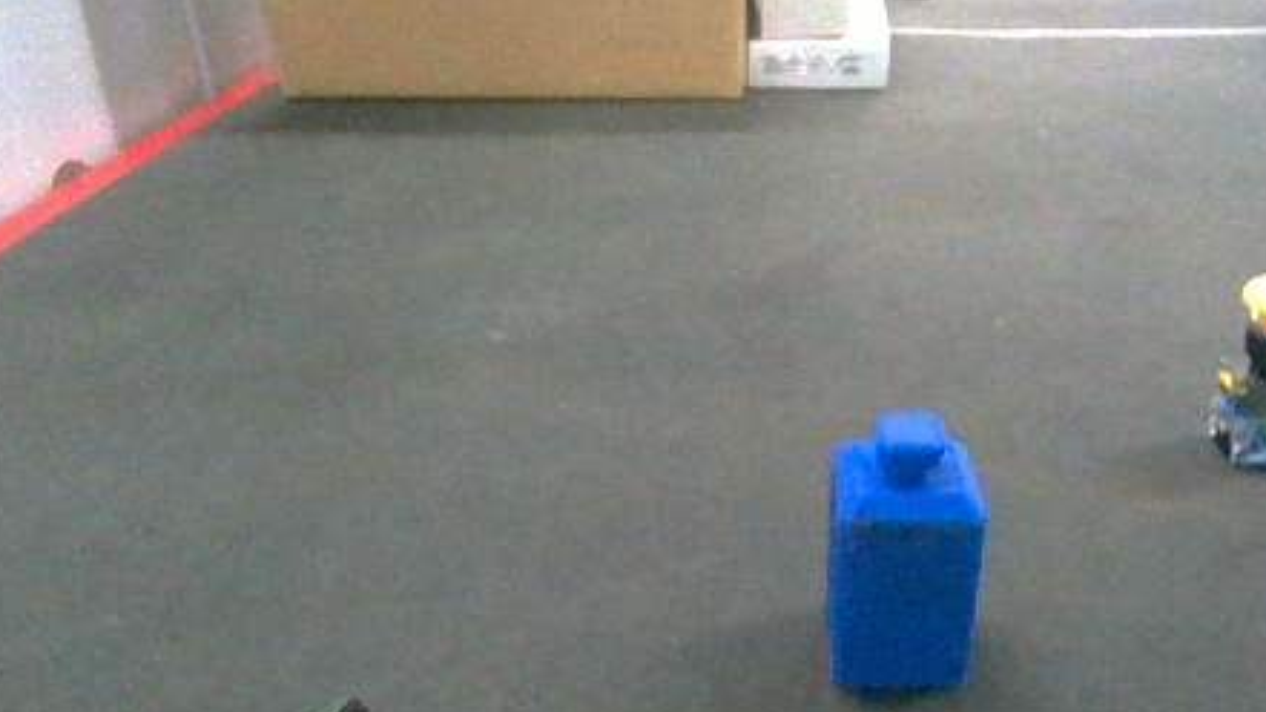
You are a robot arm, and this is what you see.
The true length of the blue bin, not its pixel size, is 9 cm.
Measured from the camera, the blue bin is 36 cm away.
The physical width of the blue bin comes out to 5 cm.
